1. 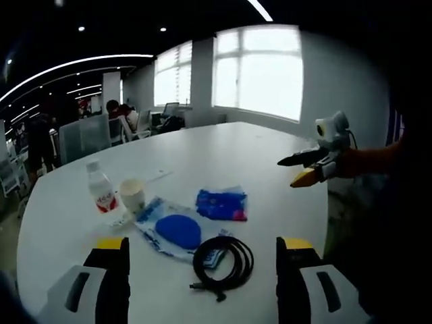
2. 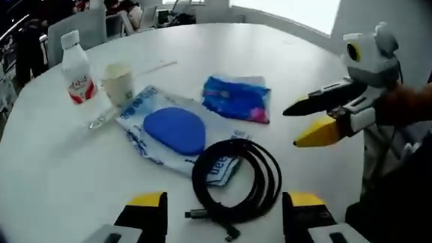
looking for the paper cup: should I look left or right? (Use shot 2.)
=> left
